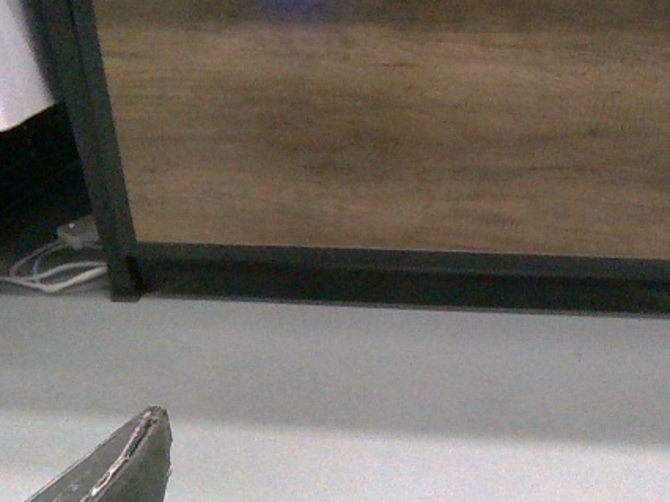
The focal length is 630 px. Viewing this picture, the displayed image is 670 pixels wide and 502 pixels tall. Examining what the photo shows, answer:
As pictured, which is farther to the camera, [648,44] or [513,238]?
[513,238]

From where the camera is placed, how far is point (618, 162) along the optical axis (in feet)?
2.94

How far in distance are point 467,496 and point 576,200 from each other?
0.47 metres

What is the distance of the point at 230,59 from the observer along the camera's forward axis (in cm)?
90.4

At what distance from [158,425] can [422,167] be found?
86.8 centimetres

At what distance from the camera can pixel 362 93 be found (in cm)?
90.1

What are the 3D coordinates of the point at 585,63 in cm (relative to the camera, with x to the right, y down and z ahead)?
(34.0, -25.3, 84.4)

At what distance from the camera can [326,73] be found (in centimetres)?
89.4

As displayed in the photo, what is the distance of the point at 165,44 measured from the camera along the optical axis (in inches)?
35.75

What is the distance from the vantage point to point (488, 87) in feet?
2.86

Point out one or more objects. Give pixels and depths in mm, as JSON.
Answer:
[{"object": "wood panel", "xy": [447, 112], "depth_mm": 896}]

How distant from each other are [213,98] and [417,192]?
331mm

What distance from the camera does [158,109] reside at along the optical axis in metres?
0.95

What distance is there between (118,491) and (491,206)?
916 mm

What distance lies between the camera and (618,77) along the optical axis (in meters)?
0.84

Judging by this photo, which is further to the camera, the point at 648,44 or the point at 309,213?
the point at 309,213

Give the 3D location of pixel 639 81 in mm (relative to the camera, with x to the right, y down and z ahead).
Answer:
(415, -231, 844)
